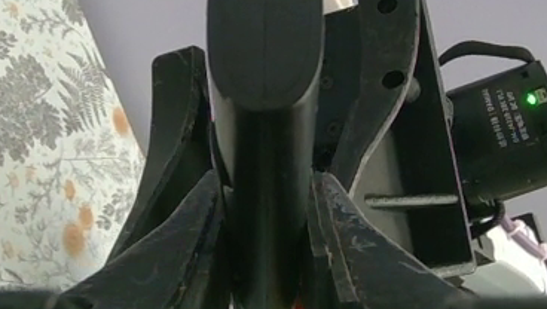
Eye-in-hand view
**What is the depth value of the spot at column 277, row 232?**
10.1 centimeters

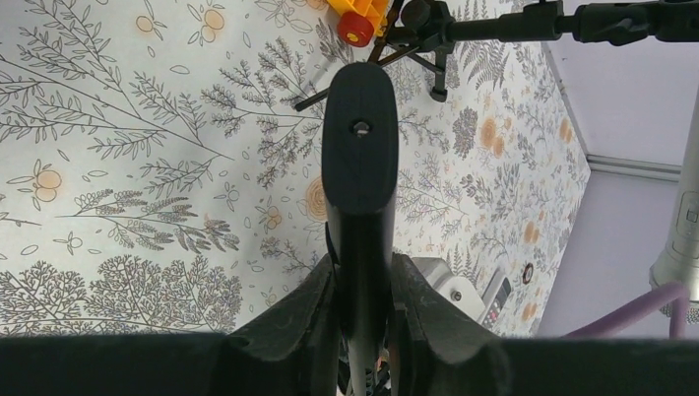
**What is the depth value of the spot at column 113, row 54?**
23.5 centimeters

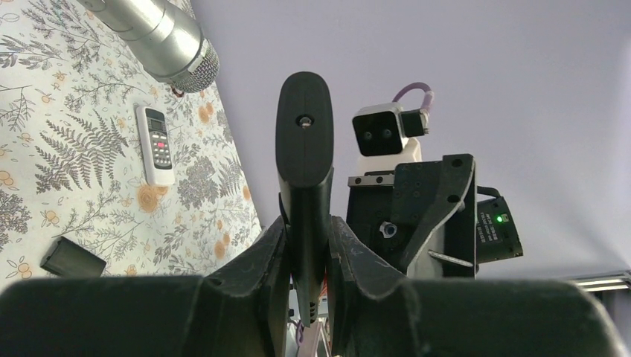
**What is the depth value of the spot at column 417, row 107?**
77.4 centimeters

